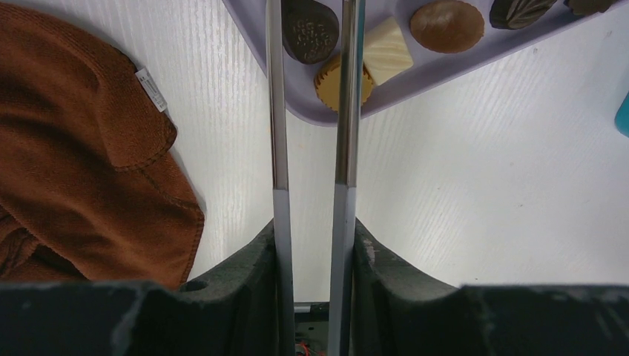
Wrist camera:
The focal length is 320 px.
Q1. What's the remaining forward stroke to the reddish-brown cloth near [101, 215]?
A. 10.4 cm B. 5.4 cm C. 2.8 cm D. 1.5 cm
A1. C

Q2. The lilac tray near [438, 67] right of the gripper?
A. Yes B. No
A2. A

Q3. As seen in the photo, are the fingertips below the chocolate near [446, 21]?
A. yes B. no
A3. A

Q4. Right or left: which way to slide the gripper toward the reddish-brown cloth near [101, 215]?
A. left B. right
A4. A

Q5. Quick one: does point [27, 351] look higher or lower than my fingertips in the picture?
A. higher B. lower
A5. B

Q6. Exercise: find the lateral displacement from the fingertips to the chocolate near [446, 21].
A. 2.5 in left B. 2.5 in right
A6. B

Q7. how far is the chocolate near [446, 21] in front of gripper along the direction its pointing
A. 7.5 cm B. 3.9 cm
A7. A

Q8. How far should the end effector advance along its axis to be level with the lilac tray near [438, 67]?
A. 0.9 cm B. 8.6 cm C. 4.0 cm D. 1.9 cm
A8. B

